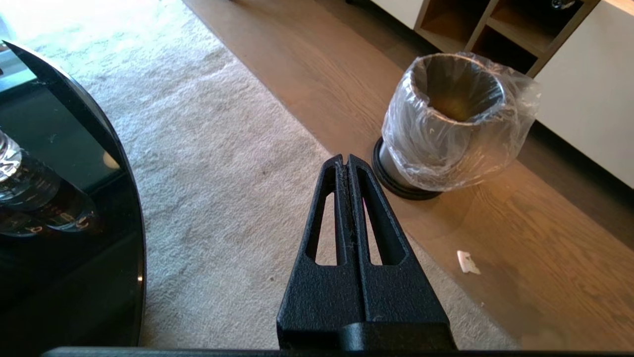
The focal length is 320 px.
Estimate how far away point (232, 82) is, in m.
1.04
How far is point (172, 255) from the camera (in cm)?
76.7
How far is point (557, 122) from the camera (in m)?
0.84
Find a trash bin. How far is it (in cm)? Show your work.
Pixel: (461, 113)
Opposite edges: (429, 198), (483, 57)
Apparent size = sqrt((483 - 429)^2 + (198 - 57)^2) = 151 px
Actual size: about 35.7 cm
Distance from the camera = focal length * actual size / apparent size = 320 * 35.7 / 151 = 75.7 cm
